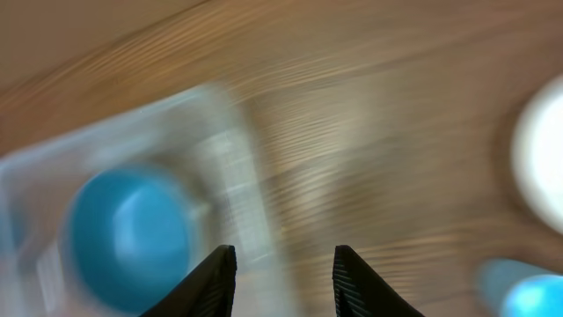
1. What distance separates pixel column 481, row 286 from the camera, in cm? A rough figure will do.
~31 cm.
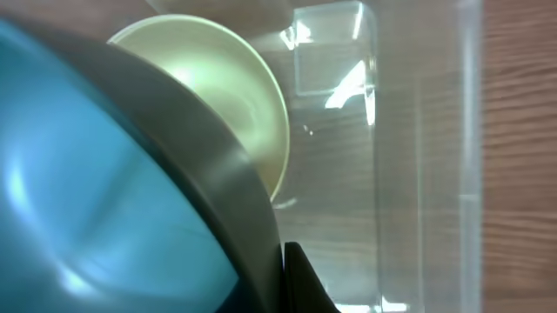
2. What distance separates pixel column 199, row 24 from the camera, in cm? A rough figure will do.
~19 cm.
